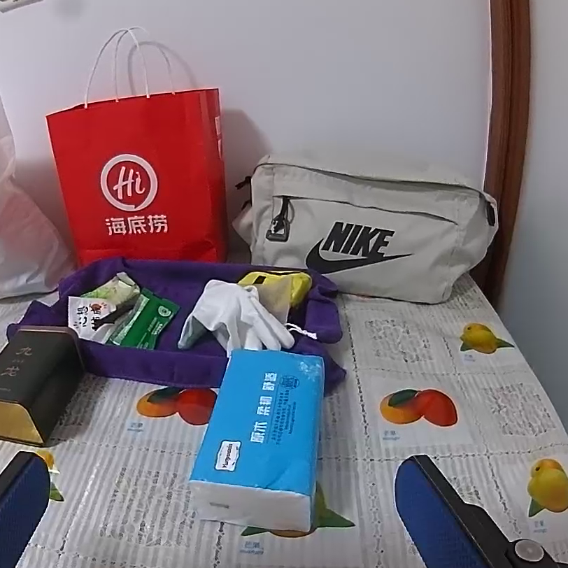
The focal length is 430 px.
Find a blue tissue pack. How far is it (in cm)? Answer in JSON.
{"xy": [254, 464], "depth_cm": 29.7}
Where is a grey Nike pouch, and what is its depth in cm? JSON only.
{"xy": [387, 227], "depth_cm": 52.8}
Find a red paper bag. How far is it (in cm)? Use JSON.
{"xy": [142, 174], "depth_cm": 55.6}
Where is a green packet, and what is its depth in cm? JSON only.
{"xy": [142, 325], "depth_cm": 51.9}
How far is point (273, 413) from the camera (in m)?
0.335
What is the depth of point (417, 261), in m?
0.529
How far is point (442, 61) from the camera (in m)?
0.536
